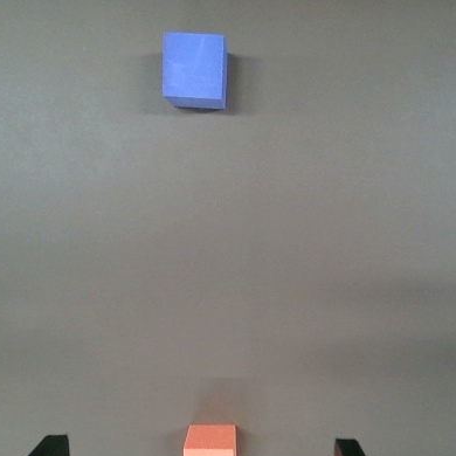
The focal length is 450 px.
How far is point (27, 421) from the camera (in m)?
0.60
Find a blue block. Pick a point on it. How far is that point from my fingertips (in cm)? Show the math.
Where the fingertips would meet: pixel (205, 447), depth ≈ 16.4 cm
Blue block: pixel (194, 57), depth ≈ 44.4 cm
Forward = object depth − fingertip depth = 44.4 − 16.4 = 28.0 cm
Right of the fingertips ≈ -3.0 cm
Down from the fingertips ≈ -28.1 cm
Total distance = √(forward² + right² + down²) = √(28.0² + (-3.0)² + (-28.1)²) = 39.8 cm
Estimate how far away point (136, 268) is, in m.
0.55
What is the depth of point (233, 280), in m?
0.55
